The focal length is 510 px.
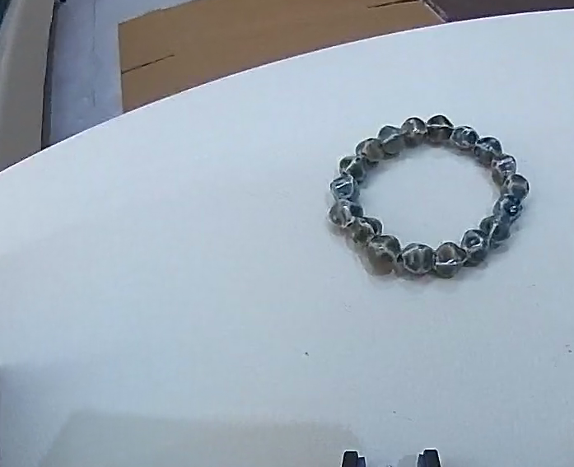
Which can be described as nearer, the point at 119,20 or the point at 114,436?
the point at 114,436

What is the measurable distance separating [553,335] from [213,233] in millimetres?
113

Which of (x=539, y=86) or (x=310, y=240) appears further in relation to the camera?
(x=539, y=86)

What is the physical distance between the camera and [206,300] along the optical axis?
154 millimetres

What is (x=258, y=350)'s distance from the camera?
0.469ft

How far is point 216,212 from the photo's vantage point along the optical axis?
173 millimetres

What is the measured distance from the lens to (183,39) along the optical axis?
3.503 feet

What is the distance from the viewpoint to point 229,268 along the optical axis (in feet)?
0.525

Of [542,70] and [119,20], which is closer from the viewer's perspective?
[542,70]

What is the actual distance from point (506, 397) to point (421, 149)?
9.6 centimetres

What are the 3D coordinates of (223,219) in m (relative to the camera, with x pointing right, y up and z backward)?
(-0.021, 0.005, -0.172)

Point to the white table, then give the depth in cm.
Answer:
[189,339], 14.7 cm

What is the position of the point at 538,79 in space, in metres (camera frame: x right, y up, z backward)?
(0.108, 0.075, -0.203)

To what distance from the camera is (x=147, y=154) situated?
0.195m

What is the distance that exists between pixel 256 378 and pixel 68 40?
4.266ft

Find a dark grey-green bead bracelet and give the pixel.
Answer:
(429, 197)

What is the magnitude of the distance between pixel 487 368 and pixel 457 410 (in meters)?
0.016

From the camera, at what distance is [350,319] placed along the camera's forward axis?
14.5 cm

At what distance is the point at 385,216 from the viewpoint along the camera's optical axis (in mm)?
165
